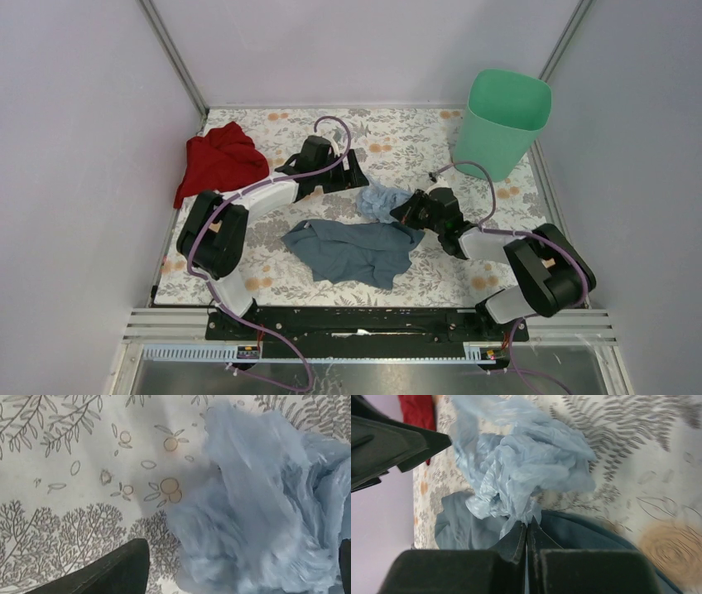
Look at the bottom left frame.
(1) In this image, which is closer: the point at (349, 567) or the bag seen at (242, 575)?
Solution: Between the point at (349, 567) and the bag seen at (242, 575), the one more in the foreground is the point at (349, 567).
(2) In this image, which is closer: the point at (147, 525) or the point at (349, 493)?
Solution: Between the point at (147, 525) and the point at (349, 493), the one more in the foreground is the point at (349, 493).
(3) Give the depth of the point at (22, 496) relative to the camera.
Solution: Seen from the camera, the point at (22, 496) lies at a depth of 7.8 inches.
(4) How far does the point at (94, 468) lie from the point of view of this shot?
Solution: The point at (94, 468) sits 8.3 inches from the camera.
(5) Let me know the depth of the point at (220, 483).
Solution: Seen from the camera, the point at (220, 483) lies at a depth of 7.9 inches.
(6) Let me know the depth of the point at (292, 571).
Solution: The camera is separated from the point at (292, 571) by 7.3 inches.
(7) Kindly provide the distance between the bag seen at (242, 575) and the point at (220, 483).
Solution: Taking depth into account, the bag seen at (242, 575) and the point at (220, 483) are 1.9 inches apart.
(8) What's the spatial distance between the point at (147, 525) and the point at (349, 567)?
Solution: The distance from the point at (147, 525) to the point at (349, 567) is 5.0 inches.
